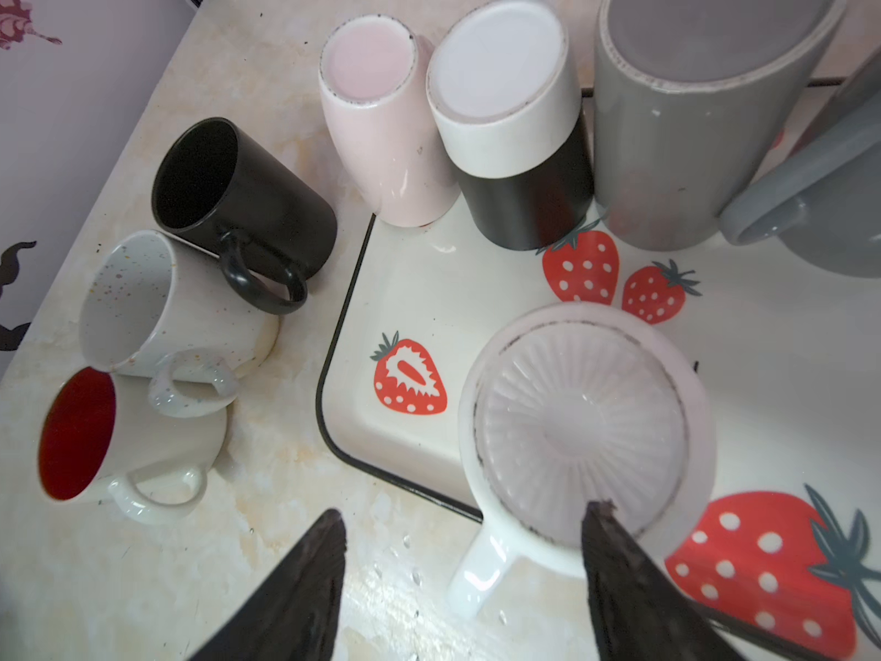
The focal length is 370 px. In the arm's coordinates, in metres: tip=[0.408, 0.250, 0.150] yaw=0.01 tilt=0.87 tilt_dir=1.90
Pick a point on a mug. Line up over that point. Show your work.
Mug: pixel (582, 436)
Going straight down, the gripper lands at: (499, 505)
Offset right in the image ≈ 0.031 m
Offset up in the image ≈ 0.021 m
Image right, in the arm's axes = (cos(yaw), sin(yaw)) = (cos(0.01), sin(0.01)) = (1.000, 0.010)
Image up, in the arm's axes = (-sin(yaw), cos(yaw)) = (-0.010, 1.000)
Move = offset right × image right + offset up × image up = 0.031 × (1.000, 0.010) + 0.021 × (-0.010, 1.000) = (0.031, 0.021) m
Goal = tip + move = (0.408, 0.250) + (0.031, 0.021) = (0.439, 0.271) m
Distance to move = √(0.031² + 0.021²) = 0.037 m
Already lined up (within 0.02 m)? 0.037 ≥ 0.02, so no
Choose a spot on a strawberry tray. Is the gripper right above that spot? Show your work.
Strawberry tray: pixel (433, 287)
Going straight down, the gripper lands at: (499, 505)
Offset right in the image ≈ -0.065 m
Offset up in the image ≈ 0.123 m
Image right, in the arm's axes = (cos(yaw), sin(yaw)) = (cos(0.01), sin(0.01)) = (1.000, 0.010)
Image up, in the arm's axes = (-sin(yaw), cos(yaw)) = (-0.010, 1.000)
Move = offset right × image right + offset up × image up = -0.065 × (1.000, 0.010) + 0.123 × (-0.010, 1.000) = (-0.066, 0.122) m
Goal = tip + move = (0.408, 0.250) + (-0.066, 0.122) = (0.342, 0.372) m
Distance to move = √((-0.066)² + 0.122²) = 0.139 m
Lined up (within 0.02 m)? 0.139 ≥ 0.02, so no
